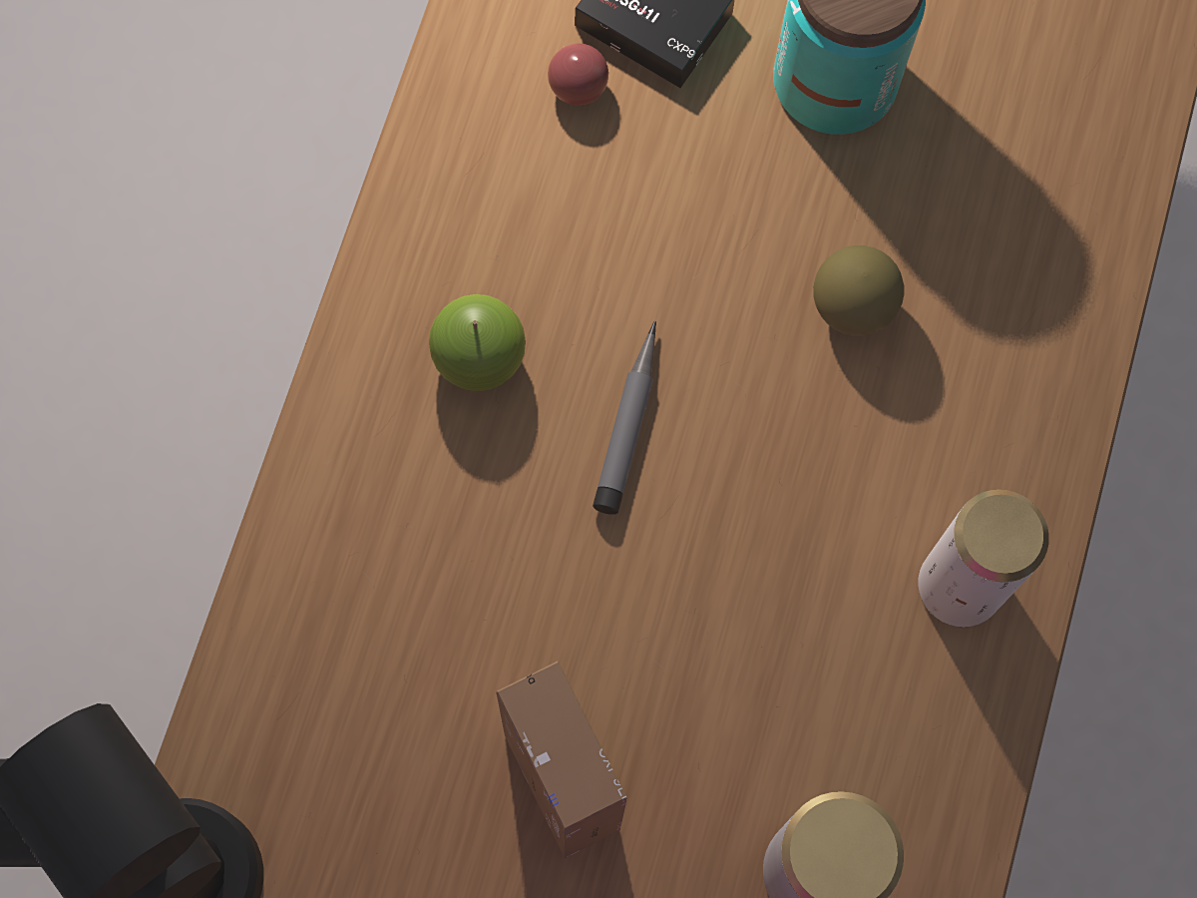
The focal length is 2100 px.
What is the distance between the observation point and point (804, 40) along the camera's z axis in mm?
1278

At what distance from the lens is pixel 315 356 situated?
132.9 cm

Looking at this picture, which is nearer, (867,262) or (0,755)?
(867,262)

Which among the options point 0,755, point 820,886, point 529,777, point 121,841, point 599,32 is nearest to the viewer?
point 121,841

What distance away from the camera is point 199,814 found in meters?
1.213

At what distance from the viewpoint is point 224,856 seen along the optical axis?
1206mm

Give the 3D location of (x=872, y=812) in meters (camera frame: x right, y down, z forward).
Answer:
(0.148, 0.196, 1.132)

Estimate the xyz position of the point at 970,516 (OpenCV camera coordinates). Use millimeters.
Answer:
(207, 37, 1167)

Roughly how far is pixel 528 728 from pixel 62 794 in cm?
27.0

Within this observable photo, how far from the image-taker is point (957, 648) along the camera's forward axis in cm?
128.2

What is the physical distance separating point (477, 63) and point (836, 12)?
260 millimetres

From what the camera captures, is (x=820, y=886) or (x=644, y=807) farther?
(x=644, y=807)

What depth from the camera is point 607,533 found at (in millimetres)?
1299

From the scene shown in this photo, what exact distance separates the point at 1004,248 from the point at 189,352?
3.196 ft

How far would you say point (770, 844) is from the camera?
1.224m

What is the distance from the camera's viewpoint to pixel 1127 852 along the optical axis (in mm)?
1941

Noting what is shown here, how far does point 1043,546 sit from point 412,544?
15.18 inches
